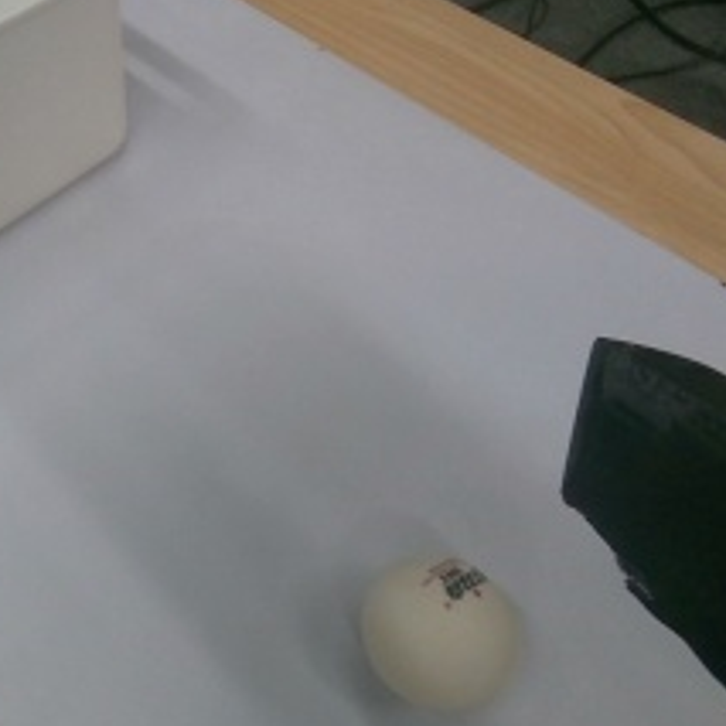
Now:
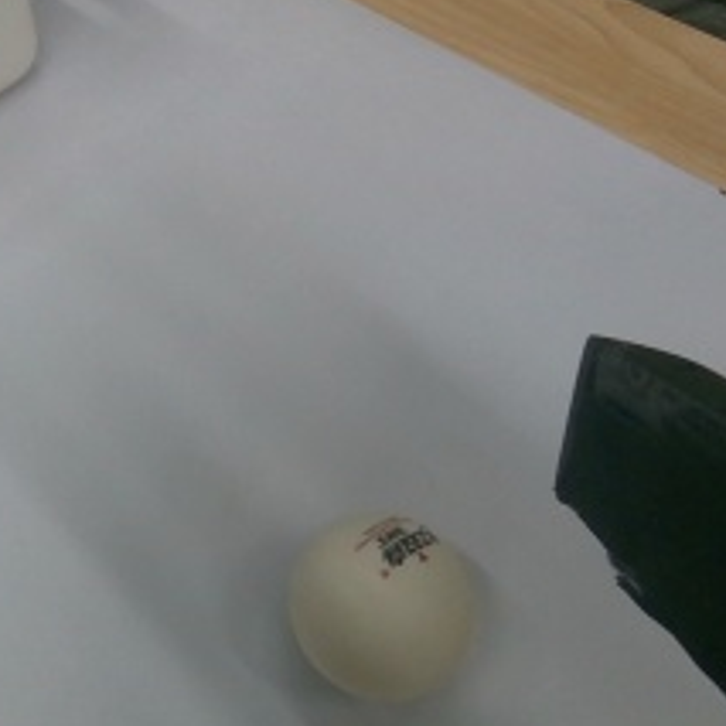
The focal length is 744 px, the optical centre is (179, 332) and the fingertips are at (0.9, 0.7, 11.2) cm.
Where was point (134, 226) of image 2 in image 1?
[207, 293]
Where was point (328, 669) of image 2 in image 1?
[398, 686]
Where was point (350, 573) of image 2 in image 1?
[418, 605]
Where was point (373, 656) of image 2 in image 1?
[437, 673]
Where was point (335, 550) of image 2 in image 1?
[404, 584]
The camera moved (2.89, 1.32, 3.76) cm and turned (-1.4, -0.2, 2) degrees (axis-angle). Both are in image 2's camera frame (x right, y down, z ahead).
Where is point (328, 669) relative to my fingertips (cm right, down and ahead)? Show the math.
In image 1: (398, 686)
Lens distortion: small
With the camera's turn undone = (398, 686) rotated by (1.4, 0.2, -2) degrees = (410, 657)
Disparity in x = 410 - 328 = 82 px
Pixels from centre = 410 - 179 = 231 px
Depth = (focal length * move right - pixels from centre * move ahead) / disparity = (744 * 2.89 - 231 * 3.76) / 82 = (2150.16 - 868.56) / 82 = 1281.6 / 82 = 15.6 cm
Right of the camera = (x - centre x) * depth / focal length = (328 - 179) * 15.6 / 744 = 3.1 cm
Down from the camera = (y - centre y) * depth / focal length = (669 - 332) * 15.6 / 744 = 7.1 cm
Offset = (right, down, depth) - fingertips = (3.1, 7.1, 15.6) - (0.9, 0.7, 11.2) = (2.2, 6.4, 4.4) cm
Between the fingers? no
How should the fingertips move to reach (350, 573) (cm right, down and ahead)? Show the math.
In image 1: (418, 605)
Lens distortion: small
With the camera's turn undone = (418, 605) rotated by (1.4, 0.2, -2) degrees = (428, 576)
Disparity in x = 428 - 350 = 78 px
Pixels from centre = 428 - 179 = 249 px
Depth = (focal length * move right - pixels from centre * move ahead) / disparity = (744 * 2.89 - 249 * 3.76) / 78 = (2150.16 - 936.24) / 78 = 1213.92 / 78 = 15.6 cm
Right of the camera = (x - centre x) * depth / focal length = (350 - 179) * 15.6 / 744 = 3.6 cm
Down from the camera = (y - centre y) * depth / focal length = (573 - 332) * 15.6 / 744 = 5.1 cm
Offset = (right, down, depth) - fingertips = (3.6, 5.1, 15.6) - (0.9, 0.7, 11.2) = (2.7, 4.4, 4.4) cm
Between the fingers? no
